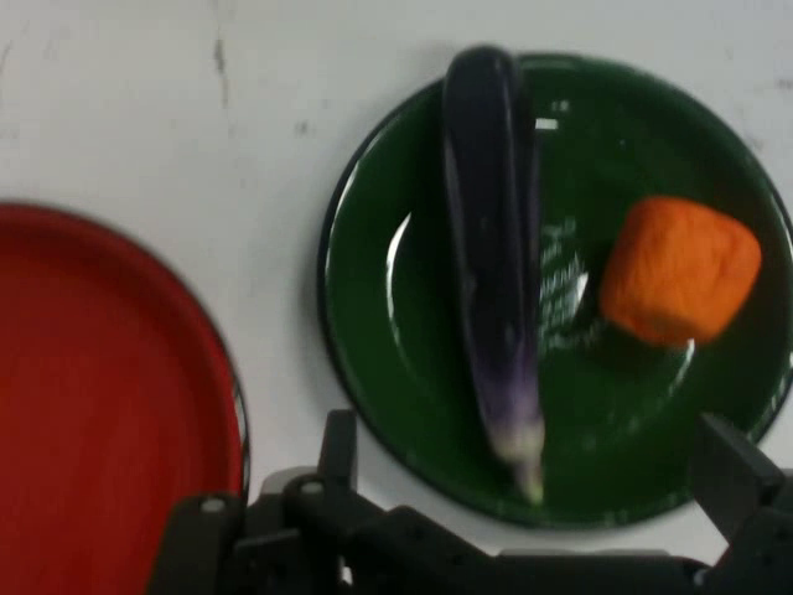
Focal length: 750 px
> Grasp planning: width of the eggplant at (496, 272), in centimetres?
3.5
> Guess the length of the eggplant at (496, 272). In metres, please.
0.180
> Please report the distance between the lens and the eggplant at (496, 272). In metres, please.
0.315
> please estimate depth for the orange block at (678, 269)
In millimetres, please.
313
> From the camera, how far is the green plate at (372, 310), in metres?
0.356
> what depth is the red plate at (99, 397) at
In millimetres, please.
349
